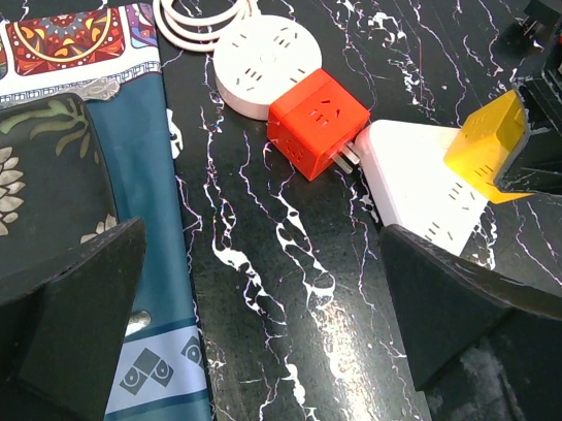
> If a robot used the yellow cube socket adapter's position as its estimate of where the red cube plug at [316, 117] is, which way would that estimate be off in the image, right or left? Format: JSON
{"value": "right"}
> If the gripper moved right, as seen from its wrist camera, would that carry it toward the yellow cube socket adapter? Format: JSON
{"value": "yes"}
